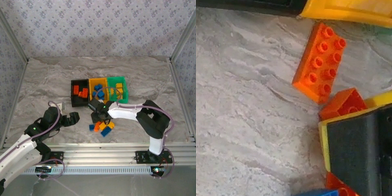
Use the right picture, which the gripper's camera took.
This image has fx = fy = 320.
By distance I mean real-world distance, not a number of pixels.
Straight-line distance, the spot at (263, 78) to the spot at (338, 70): 3.3 inches.
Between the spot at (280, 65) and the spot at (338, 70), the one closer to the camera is the spot at (280, 65).
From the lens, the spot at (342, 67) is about 11.7 inches away.
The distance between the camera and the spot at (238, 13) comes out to 9.3 inches.
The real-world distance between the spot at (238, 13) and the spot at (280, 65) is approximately 2.1 inches.
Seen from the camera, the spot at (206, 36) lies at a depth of 8.5 inches.
